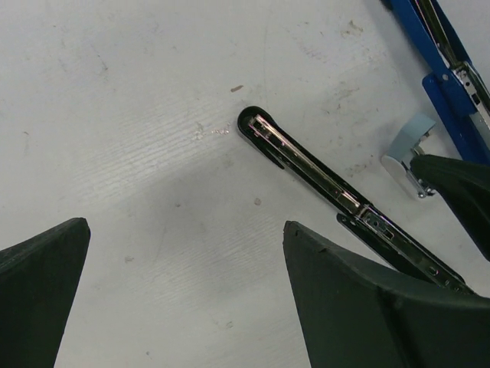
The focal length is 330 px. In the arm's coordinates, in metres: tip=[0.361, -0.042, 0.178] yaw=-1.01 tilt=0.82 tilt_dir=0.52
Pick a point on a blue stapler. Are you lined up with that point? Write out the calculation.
Blue stapler: pixel (454, 86)
Where the gripper would land if lowered straight down: (184, 194)
Offset right in the image ≈ 0.244 m
Offset up in the image ≈ 0.101 m
Image right, in the arm's axes = (cos(yaw), sin(yaw)) = (cos(-1.01), sin(-1.01)) = (0.532, -0.847)
Image up, in the arm's axes = (-sin(yaw), cos(yaw)) = (0.847, 0.532)
Move = offset right · image right + offset up · image up = 0.244 · (0.532, -0.847) + 0.101 · (0.847, 0.532) = (0.215, -0.153) m
Target = tip + move = (0.361, -0.042) + (0.215, -0.153) = (0.576, -0.195) m
Distance to move = √(0.215² + (-0.153)²) = 0.264 m
Lined up (within 0.02 m)? 0.264 ≥ 0.02, so no
